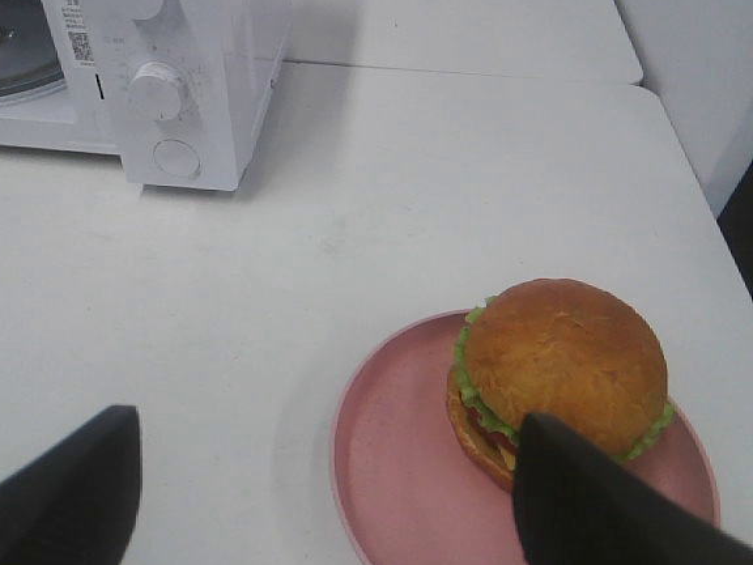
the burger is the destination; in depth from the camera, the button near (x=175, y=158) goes closer
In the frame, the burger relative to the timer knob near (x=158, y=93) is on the right.
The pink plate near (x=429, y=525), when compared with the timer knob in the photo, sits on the right.
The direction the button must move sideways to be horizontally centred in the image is right.
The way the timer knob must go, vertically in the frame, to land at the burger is down.
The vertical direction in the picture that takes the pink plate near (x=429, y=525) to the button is up.
